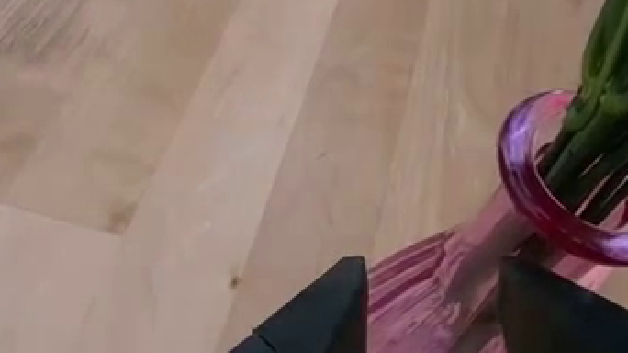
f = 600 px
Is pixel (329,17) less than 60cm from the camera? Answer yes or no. yes
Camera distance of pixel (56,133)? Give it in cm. 25.9cm
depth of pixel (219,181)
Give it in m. 0.257m
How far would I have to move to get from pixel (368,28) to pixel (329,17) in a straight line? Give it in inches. 0.8in
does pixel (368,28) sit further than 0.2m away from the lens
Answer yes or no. yes
